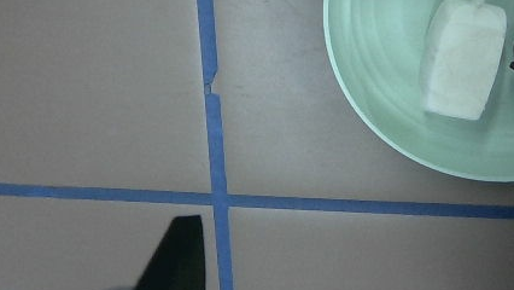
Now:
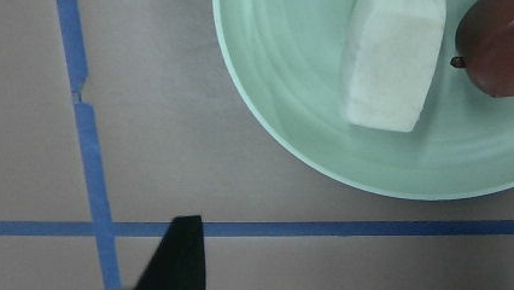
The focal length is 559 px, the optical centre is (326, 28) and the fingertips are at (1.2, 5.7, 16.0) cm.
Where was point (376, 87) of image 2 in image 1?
[450, 82]
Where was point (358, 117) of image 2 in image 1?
[436, 106]
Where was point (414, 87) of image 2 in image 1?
[481, 83]
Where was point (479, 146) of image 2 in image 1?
out of view
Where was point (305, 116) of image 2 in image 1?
[389, 108]
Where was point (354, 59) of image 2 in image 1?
[433, 59]
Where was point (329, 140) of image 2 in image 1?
[409, 129]
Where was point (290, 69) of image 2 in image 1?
[377, 70]
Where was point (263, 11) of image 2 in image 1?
[359, 22]
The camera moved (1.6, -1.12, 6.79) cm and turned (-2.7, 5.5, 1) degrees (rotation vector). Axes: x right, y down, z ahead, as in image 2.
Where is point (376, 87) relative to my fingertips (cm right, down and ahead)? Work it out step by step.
In image 1: (450, 82)
Lens distortion: small
With the camera's turn undone = (450, 82) rotated by (2.7, -5.5, -1) degrees = (395, 53)
Parallax in y = 53 - 87 = -34 px
Pixels from centre = 53 - 28 = 25 px
Depth = (focal length * move down - pixels from centre * move ahead) / parallax = (559 * (-1.12) - 25 * 6.79) / (-34) = (-626.08 - 169.75) / (-34) = -795.83 / (-34) = 23.4 cm
Right of the camera = (x - centre x) * depth / focal length = (376 - 326) * 23.4 / 559 = 2.1 cm
Down from the camera = (y - centre y) * depth / focal length = (87 - 28) * 23.4 / 559 = 2.5 cm
Offset = (right, down, depth) - fingertips = (2.1, 2.5, 23.4) - (1.2, 5.7, 16.0) = (0.9, -3.2, 7.4) cm
Would closing now pinch that exact spot? no
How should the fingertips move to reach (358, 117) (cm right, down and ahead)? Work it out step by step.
In image 1: (436, 106)
Lens distortion: small
With the camera's turn undone = (436, 106) rotated by (2.7, -5.5, -1) degrees = (382, 77)
Parallax in y = 77 - 117 = -40 px
Pixels from centre = 77 - 28 = 49 px
Depth = (focal length * move down - pixels from centre * move ahead) / parallax = (559 * (-1.12) - 49 * 6.79) / (-40) = (-626.08 - 332.71) / (-40) = -958.79 / (-40) = 24.0 cm
Right of the camera = (x - centre x) * depth / focal length = (358 - 326) * 24.0 / 559 = 1.4 cm
Down from the camera = (y - centre y) * depth / focal length = (117 - 28) * 24.0 / 559 = 3.8 cm
Offset = (right, down, depth) - fingertips = (1.4, 3.8, 24.0) - (1.2, 5.7, 16.0) = (0.2, -1.9, 8.0) cm
Would closing now pinch that exact spot? no
